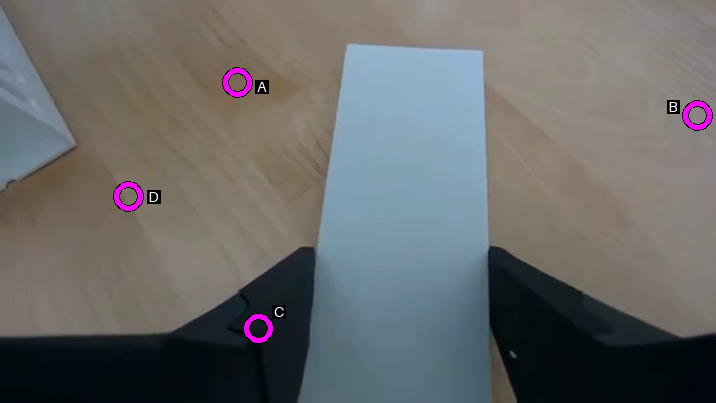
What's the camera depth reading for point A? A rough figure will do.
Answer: 128 millimetres
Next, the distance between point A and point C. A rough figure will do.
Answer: 95 millimetres
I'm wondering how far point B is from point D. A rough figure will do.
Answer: 180 millimetres
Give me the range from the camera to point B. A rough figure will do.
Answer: 110 millimetres
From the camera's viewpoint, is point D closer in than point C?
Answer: No
